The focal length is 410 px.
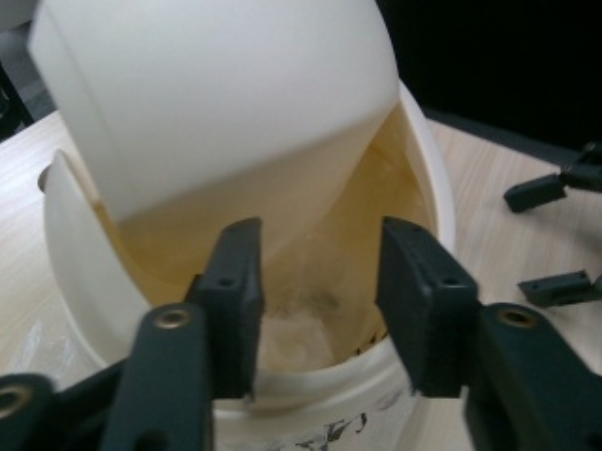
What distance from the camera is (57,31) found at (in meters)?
0.081

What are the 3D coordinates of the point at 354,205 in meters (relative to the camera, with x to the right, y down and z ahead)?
(0.027, -0.010, 0.206)

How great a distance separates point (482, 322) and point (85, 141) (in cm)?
8.4

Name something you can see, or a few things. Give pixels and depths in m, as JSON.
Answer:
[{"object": "lid", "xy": [213, 93], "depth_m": 0.088}]

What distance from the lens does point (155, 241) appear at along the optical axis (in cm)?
9.9

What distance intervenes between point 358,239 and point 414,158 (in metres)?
0.085

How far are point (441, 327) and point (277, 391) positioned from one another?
0.045 meters

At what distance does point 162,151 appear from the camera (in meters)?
0.087

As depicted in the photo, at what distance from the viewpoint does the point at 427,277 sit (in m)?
0.077

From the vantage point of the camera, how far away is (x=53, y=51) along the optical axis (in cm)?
8.2

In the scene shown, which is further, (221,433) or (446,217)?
(446,217)

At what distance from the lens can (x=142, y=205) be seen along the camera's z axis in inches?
3.55

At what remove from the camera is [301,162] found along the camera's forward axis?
10.5cm

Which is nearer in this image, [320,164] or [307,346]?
[320,164]

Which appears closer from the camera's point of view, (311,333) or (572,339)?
(311,333)

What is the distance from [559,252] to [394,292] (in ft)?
0.957

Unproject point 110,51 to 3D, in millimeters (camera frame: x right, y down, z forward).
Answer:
(-39, -36, 81)

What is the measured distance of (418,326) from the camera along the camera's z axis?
0.255 ft
